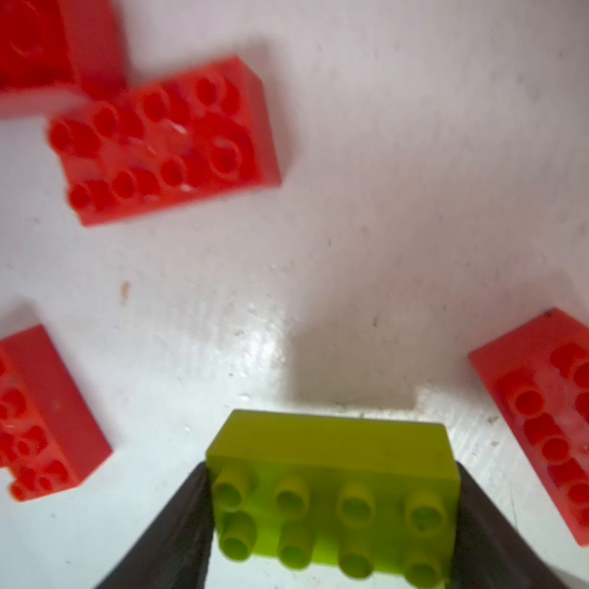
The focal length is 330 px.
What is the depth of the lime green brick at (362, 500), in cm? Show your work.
Physical span ≈ 6.1 cm
Edges: (212, 490), (456, 507)
Span in pixels = √((456 − 212)² + (507 − 490)²) = 245 px
Depth = focal length × physical span / span in pixels = 330 × 6.1 / 245 = 8.2 cm
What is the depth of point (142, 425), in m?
0.148
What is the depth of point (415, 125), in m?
0.101
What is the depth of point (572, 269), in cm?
10.4
